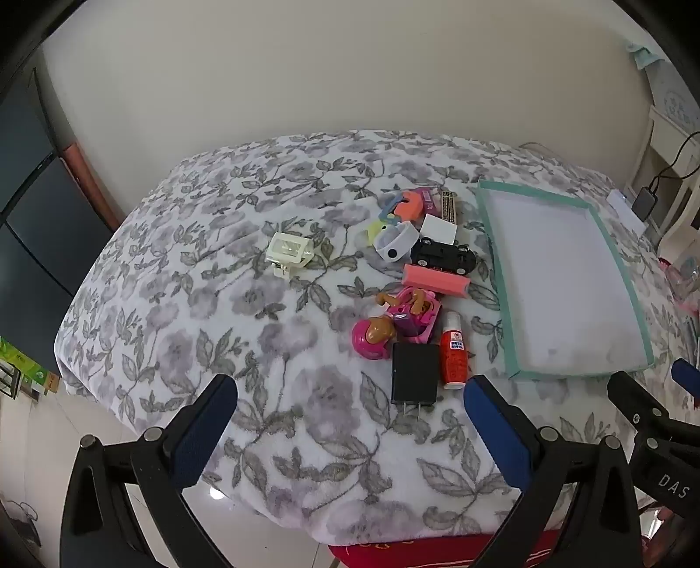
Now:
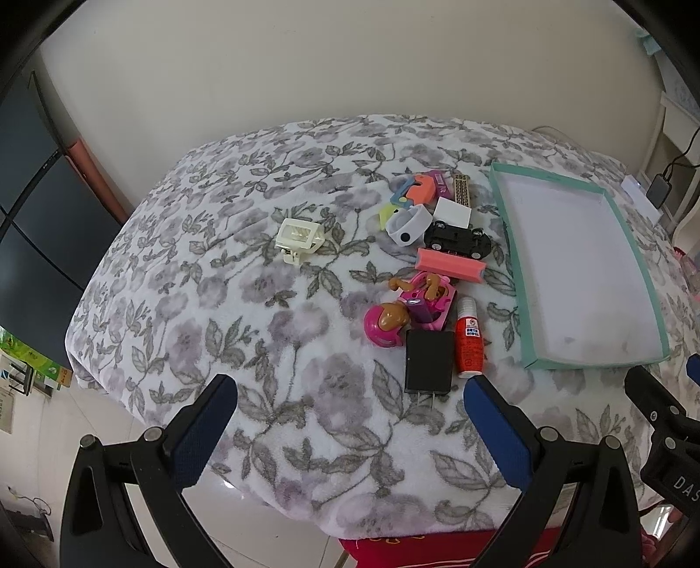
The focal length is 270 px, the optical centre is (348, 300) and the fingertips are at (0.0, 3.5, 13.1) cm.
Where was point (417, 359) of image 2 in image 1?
[403, 371]
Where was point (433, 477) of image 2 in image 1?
[420, 485]
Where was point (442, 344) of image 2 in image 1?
[427, 356]
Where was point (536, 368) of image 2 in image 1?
[520, 379]
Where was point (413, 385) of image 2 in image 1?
[399, 396]
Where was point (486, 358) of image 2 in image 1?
[470, 370]
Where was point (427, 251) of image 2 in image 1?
[413, 267]
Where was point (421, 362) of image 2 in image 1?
[407, 374]
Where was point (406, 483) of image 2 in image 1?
[394, 490]
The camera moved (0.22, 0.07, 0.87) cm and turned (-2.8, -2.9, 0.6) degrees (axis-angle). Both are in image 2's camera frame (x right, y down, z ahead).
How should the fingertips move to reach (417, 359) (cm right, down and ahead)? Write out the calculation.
Same point in image 1: (403, 371)
Lens distortion: small
Without the rotation = (403, 371) rotated by (2.8, 2.9, -0.6) degrees = (417, 357)
Disparity in y = 357 − 359 = -2 px, too small to triangulate
Depth ≈ 21.2 cm
Right of the camera ≈ 5.6 cm
Down from the camera ≈ 4.8 cm
Offset = (right, down, depth) − fingertips = (5.6, 4.8, 21.2) − (0.0, 3.5, 13.1) = (5.6, 1.3, 8.1) cm
Between the fingers? no
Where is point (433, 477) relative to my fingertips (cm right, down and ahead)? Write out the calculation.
Same point in image 1: (420, 485)
Lens distortion: too large to triangulate
Depth ≈ 18.1 cm
Right of the camera ≈ 7.0 cm
Down from the camera ≈ 14.8 cm
Offset = (right, down, depth) − fingertips = (7.0, 14.8, 18.1) − (0.0, 3.5, 13.1) = (7.0, 11.3, 5.0) cm
Between the fingers? no
